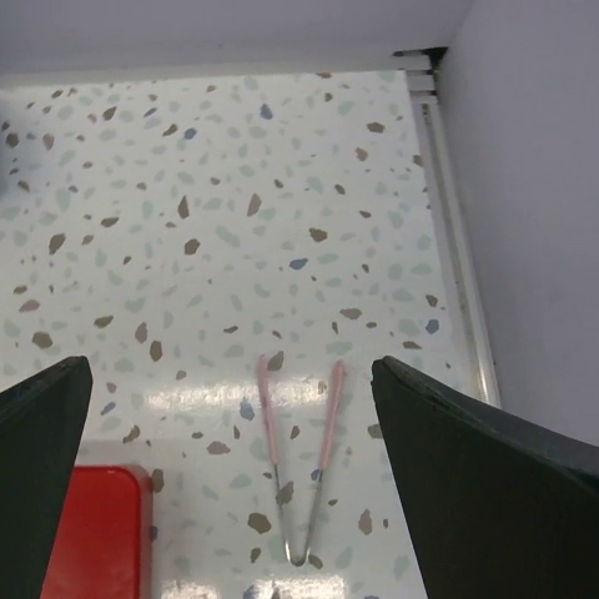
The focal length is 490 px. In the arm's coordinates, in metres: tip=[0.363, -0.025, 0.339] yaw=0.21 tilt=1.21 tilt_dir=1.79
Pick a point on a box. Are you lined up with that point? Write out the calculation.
Box: at (92, 538)
Going straight down, the gripper lands at: (238, 440)
Gap right in the image ≈ -0.109 m
Gap up in the image ≈ -0.077 m
Image right, in the arm's axes = (cos(yaw), sin(yaw)) = (cos(0.21), sin(0.21)) = (0.978, 0.208)
Image up, in the arm's axes = (-sin(yaw), cos(yaw)) = (-0.208, 0.978)
Move = gap right * image right + gap up * image up = -0.109 * (0.978, 0.208) + (-0.077) * (-0.208, 0.978) = (-0.091, -0.098) m
Target = tip + move = (0.363, -0.025) + (-0.091, -0.098) = (0.272, -0.123) m
Length of the move = sqrt((-0.091)^2 + (-0.098)^2) = 0.134 m
Lined up (within 0.02 m)? 0.134 >= 0.02, so no
